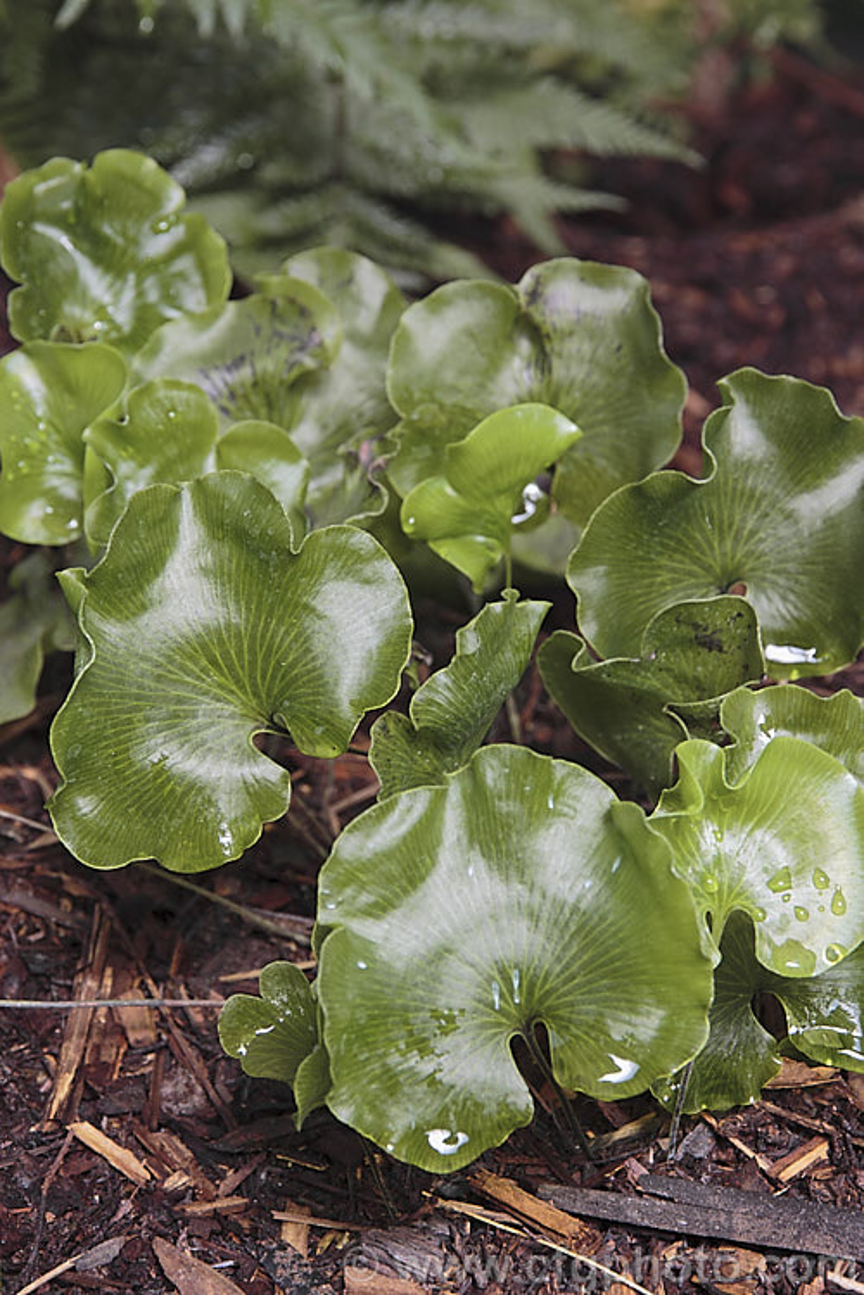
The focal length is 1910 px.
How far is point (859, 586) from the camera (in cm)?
44.0
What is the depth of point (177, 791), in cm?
40.3
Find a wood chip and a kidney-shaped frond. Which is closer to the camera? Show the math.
Wood chip: at (78, 1024), depth ≈ 43.6 cm
Kidney-shaped frond: at (501, 953), depth ≈ 37.6 cm
Comparison: 37.6 < 43.6
Closer: kidney-shaped frond
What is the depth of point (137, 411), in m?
0.449
